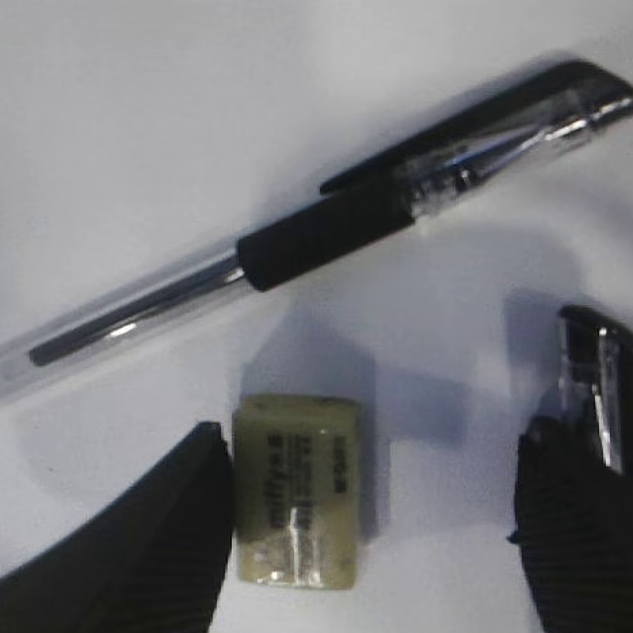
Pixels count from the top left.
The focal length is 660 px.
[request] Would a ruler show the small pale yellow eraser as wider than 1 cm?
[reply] yes
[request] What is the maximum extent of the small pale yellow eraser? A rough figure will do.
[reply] 3 cm
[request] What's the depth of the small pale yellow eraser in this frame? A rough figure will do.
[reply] 12 cm
